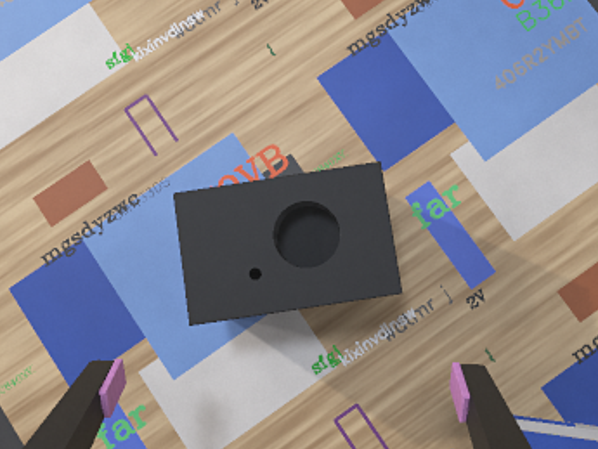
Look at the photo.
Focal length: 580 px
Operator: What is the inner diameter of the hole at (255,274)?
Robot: 0.4cm
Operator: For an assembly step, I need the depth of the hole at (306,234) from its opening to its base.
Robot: 1.6cm
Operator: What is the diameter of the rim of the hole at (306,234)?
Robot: 2.4cm
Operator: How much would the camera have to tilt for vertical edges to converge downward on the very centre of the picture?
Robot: 6 degrees
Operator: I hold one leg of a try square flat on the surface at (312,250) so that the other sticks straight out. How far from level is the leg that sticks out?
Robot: 90 degrees
